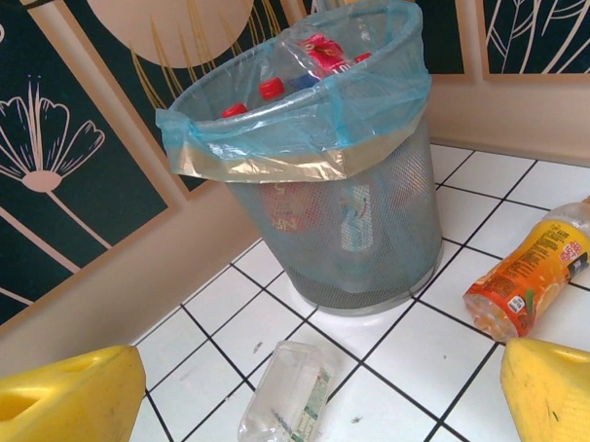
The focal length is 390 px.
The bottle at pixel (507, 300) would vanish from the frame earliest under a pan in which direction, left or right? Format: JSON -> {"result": "left"}
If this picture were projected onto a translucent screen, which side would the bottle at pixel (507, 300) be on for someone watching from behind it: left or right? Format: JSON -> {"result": "left"}
